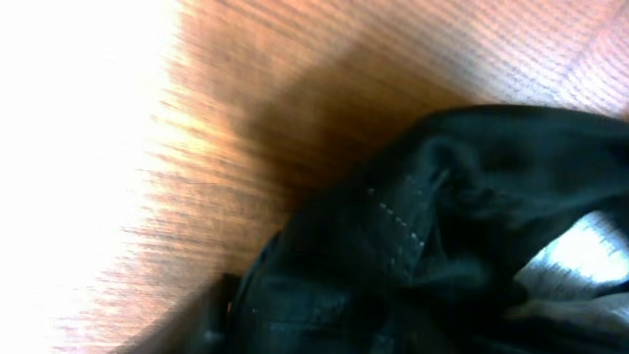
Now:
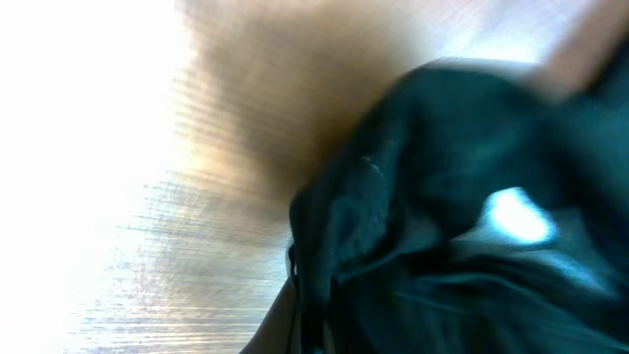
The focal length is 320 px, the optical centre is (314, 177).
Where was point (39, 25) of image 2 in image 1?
out of view
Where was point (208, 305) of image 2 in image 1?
hidden
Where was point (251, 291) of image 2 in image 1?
hidden
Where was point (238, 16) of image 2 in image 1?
out of view
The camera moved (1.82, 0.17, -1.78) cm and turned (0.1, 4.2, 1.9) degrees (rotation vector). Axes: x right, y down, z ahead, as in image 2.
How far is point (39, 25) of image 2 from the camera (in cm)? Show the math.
In image 1: out of view, so can't triangulate
Depth by eye: about 7.4 cm
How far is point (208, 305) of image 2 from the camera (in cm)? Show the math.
In image 1: hidden, so can't triangulate
Depth by eye: about 12.6 cm
